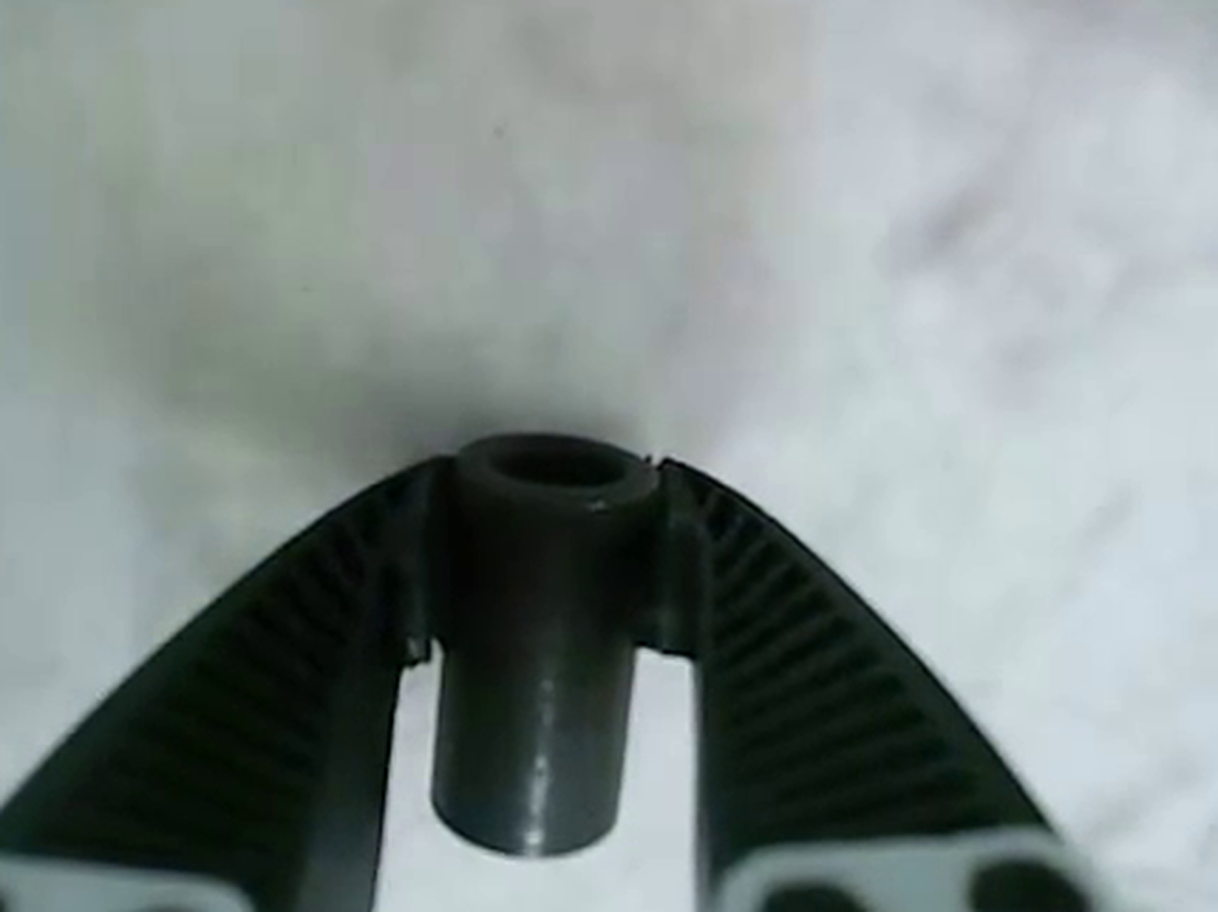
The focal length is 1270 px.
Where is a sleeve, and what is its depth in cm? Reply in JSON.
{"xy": [542, 664], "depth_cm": 11.6}
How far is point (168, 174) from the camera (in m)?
0.120
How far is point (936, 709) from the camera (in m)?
0.092
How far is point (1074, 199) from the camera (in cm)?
12.8
